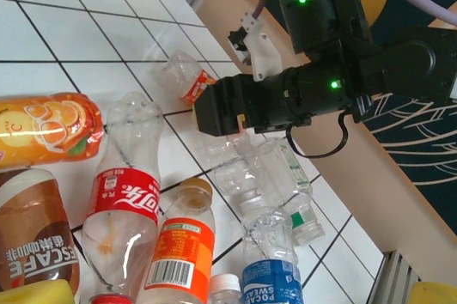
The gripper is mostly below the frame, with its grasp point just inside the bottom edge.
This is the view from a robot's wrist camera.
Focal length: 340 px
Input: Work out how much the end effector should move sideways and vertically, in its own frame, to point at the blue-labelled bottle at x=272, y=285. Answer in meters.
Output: Shift 0.035 meters to the right and 0.179 meters down.
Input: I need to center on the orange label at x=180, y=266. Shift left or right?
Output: Left, that's it.
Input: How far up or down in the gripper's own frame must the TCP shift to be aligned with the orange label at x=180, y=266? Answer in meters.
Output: The TCP, moving up or down in the gripper's frame to center on the orange label at x=180, y=266, needs to go 0.120 meters down.
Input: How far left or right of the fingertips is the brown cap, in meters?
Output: Something like 0.048 meters to the left.
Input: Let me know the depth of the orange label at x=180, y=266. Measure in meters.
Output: Roughly 0.279 meters.
